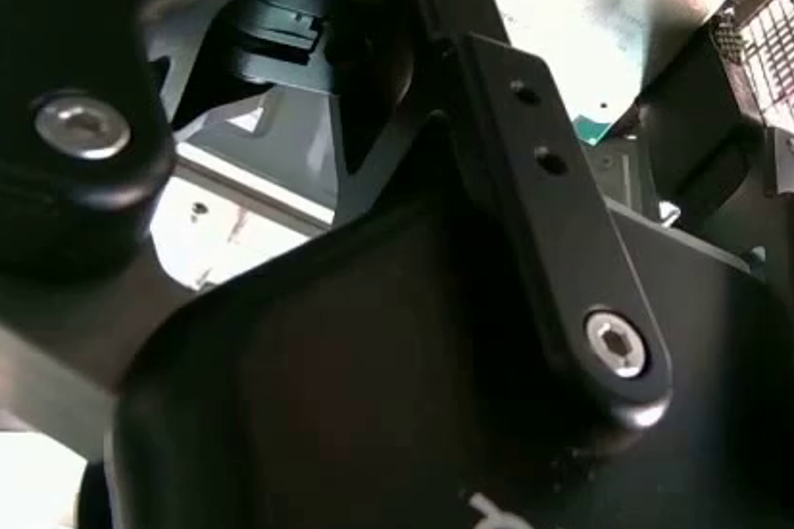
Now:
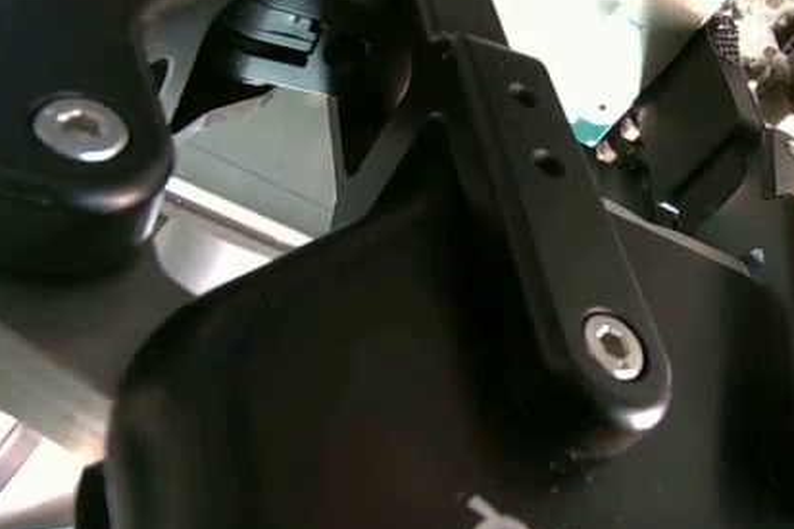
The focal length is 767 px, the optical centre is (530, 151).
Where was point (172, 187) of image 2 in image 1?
hidden
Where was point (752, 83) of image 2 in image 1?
hidden
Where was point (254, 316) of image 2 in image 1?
on the gripper
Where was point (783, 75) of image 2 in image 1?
out of view
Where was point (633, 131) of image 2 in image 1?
hidden
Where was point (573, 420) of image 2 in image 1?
on the gripper
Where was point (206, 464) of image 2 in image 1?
on the gripper
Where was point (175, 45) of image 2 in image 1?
on the gripper
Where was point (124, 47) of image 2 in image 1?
on the gripper
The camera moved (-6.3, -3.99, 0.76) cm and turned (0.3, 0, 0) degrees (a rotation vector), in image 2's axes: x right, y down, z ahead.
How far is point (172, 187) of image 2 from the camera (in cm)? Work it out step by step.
Match in image 1: hidden, so can't triangulate
Depth ~ 25.7 cm
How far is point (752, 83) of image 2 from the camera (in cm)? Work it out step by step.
Match in image 1: hidden, so can't triangulate
Depth ~ 38.9 cm
